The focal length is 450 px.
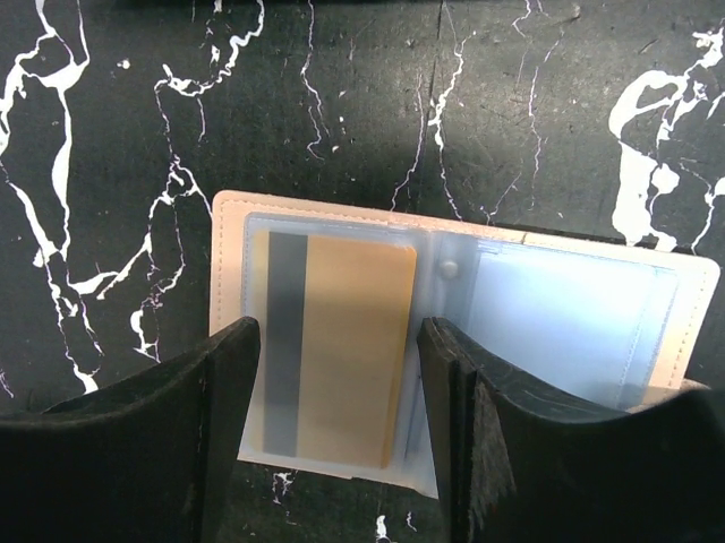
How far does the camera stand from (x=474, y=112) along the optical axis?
0.135 metres

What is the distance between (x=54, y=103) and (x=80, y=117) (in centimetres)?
1.0

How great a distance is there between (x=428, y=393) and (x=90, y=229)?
0.447 ft

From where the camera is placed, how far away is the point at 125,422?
0.219ft

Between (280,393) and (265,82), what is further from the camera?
(280,393)

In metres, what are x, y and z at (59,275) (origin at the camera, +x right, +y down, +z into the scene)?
(-0.118, 0.000, 0.172)

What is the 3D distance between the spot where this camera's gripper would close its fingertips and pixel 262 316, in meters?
0.028

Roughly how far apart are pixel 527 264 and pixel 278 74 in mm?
99

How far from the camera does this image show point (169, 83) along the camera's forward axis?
0.146 m

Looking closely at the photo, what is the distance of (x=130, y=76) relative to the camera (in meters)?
0.147

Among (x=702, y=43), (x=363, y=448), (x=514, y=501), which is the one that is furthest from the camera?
(x=363, y=448)

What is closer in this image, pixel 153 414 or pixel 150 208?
pixel 153 414

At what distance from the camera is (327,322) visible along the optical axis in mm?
154

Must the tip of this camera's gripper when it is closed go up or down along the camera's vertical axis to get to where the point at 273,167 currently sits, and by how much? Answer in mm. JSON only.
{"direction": "up", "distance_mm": 53}

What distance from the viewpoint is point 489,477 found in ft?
0.263

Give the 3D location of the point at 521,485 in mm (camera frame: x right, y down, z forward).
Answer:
(23, 31, 65)

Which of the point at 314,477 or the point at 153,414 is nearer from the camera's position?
the point at 153,414

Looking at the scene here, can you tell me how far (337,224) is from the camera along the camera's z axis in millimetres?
145

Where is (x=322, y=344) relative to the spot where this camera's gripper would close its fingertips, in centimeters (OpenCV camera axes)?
(-0.6, 0.7, 0.7)

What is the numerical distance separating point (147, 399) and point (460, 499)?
0.072 metres

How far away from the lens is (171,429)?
3.26 inches

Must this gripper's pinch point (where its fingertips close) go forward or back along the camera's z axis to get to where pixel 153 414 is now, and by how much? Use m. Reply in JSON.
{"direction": "back", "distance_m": 0.074}

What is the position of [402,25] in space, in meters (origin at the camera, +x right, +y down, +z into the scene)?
(0.012, -0.074, 0.131)

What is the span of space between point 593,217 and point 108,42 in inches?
6.56

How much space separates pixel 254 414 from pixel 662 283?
0.146 m

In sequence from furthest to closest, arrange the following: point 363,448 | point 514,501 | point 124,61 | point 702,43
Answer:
point 363,448
point 124,61
point 702,43
point 514,501

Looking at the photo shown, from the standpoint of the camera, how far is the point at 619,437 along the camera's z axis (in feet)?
0.143
